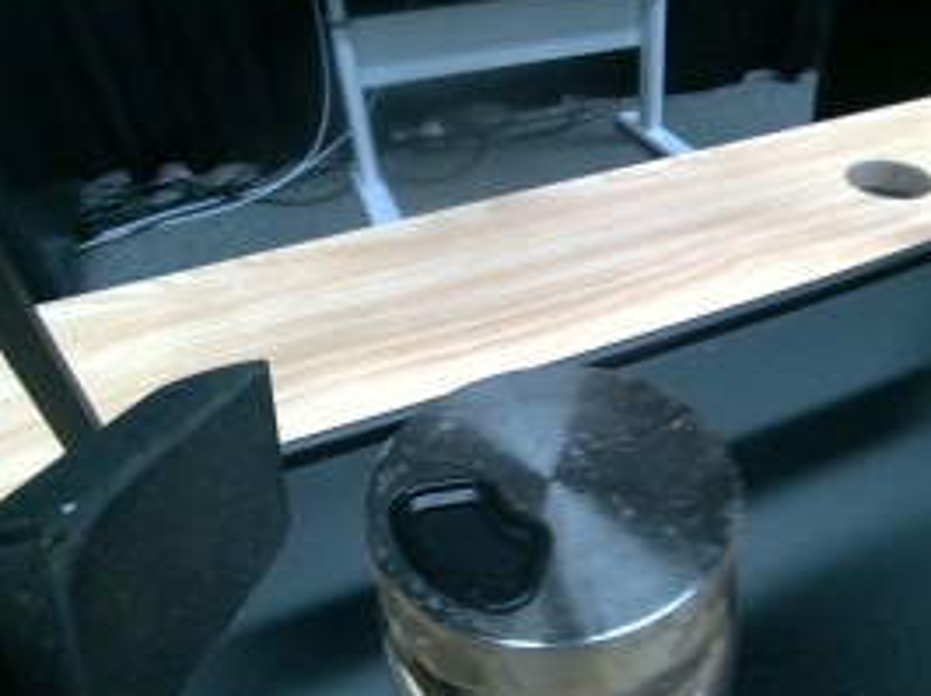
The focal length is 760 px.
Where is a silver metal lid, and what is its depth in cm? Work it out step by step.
Location: (558, 512)
Opposite edges: (369, 545), (733, 545)
Apparent size = 733 - 369 = 364 px
True size ≈ 4.4 cm
Depth = focal length × true size / apparent size = 760 × 4.4 / 364 = 9.2 cm
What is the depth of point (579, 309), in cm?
29.7
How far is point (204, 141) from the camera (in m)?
1.92
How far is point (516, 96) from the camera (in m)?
2.19
